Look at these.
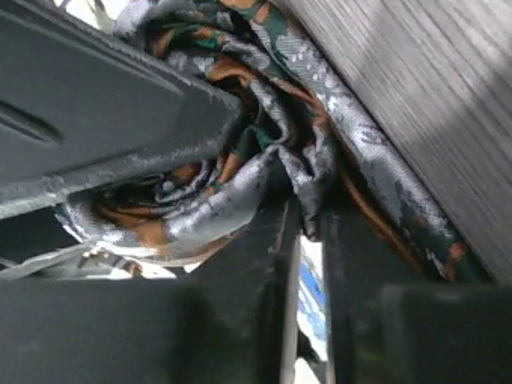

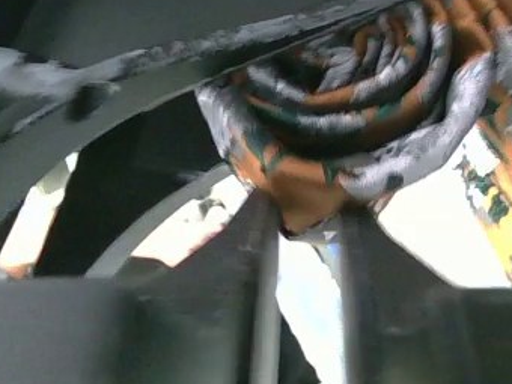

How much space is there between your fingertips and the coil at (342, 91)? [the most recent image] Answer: 3.4 cm.
